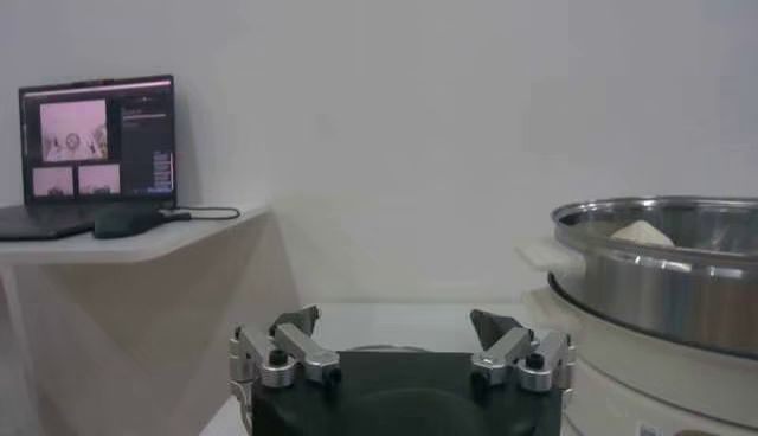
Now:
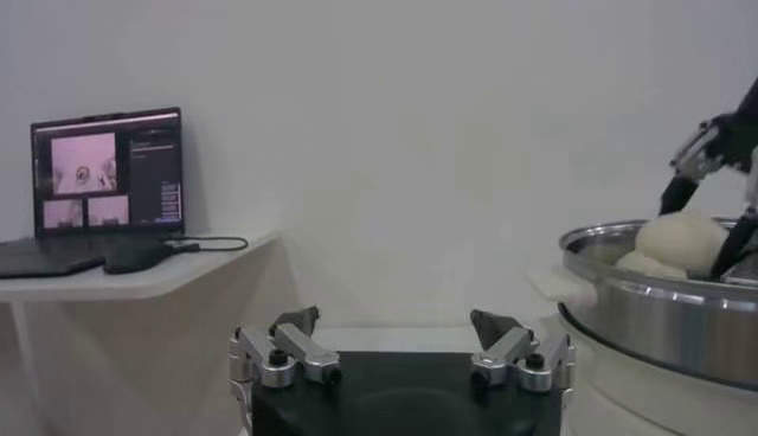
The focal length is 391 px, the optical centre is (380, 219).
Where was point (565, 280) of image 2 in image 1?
[555, 251]
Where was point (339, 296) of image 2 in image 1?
[331, 270]
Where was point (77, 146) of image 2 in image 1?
[67, 112]
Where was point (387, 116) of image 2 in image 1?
[384, 89]
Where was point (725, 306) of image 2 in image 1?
[712, 273]
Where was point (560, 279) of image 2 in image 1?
[551, 250]
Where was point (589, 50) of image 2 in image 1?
[591, 25]
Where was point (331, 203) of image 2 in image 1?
[325, 176]
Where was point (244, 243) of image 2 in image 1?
[236, 213]
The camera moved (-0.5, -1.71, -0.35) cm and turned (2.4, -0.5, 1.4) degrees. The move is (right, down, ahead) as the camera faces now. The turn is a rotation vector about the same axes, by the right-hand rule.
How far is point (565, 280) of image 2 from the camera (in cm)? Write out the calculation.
Match in image 1: (555, 251)
Lens distortion: small
Corrected for the turn = (555, 251) rotated by (-2.4, 0.5, -1.4) degrees = (561, 263)
Parallax in y = 263 − 280 = -17 px
Pixels from centre = 263 − 219 = 44 px
Depth = (focal length × move down − pixels from centre × move ahead) / parallax = (391 × (-1.71) − 44 × (-0.35)) / (-17) = (-668.61 − (-15.4)) / (-17) = -653.21 / (-17) = 38.4 cm
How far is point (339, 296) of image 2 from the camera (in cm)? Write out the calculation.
Match in image 1: (331, 270)
Lens distortion: small
Corrected for the turn = (331, 270) rotated by (-2.4, 0.5, -1.4) degrees = (336, 288)
Parallax in y = 288 − 296 = -8 px, too small to triangulate
Depth ≈ 79.0 cm
